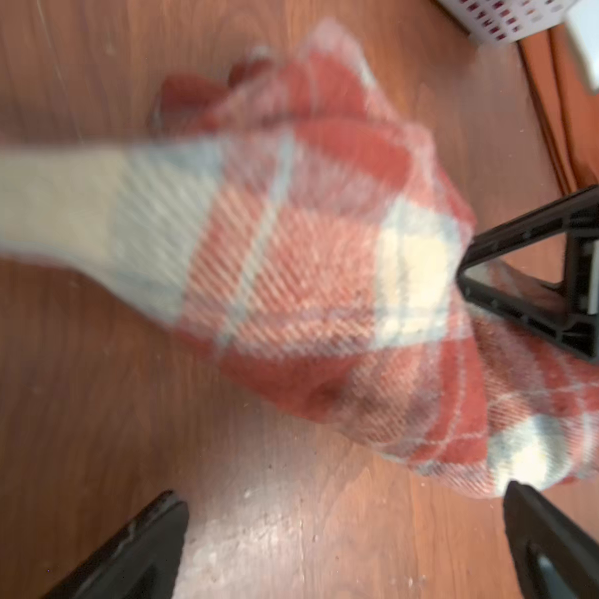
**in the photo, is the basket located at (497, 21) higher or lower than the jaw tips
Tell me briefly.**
In the photo, the basket located at (497, 21) appears higher than the jaw tips.

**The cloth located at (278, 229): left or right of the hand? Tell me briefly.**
Confirmed: left.

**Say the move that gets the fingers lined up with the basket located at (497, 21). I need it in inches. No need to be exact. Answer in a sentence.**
Adjust 4 inches to the right and 6 inches up.

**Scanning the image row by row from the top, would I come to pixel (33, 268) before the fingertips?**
Yes.

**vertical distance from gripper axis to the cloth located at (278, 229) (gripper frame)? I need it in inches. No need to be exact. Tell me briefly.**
3 inches up in the tool frame.

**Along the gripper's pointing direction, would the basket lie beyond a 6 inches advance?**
Yes.

